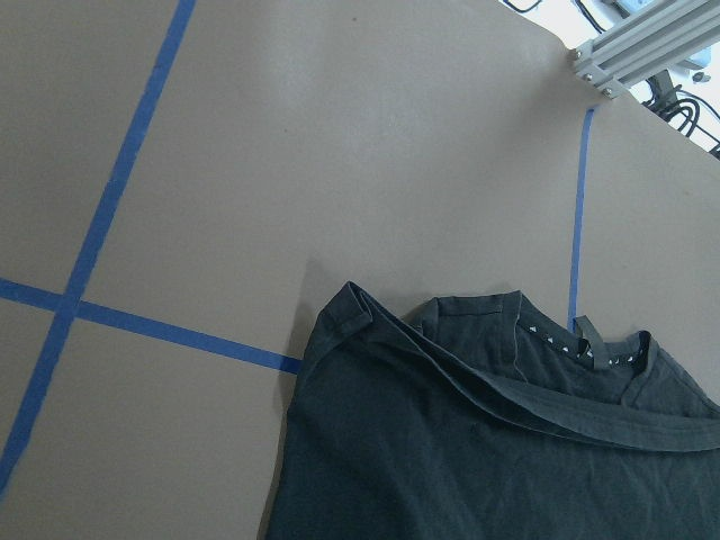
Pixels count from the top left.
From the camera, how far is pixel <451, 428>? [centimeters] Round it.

40 cm

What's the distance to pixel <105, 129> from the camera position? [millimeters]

320 mm

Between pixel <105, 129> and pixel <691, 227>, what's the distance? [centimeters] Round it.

62 cm

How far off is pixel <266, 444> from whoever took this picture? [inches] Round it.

13 in

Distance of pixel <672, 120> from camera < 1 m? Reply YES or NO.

YES

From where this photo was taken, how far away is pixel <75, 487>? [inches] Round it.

11 in

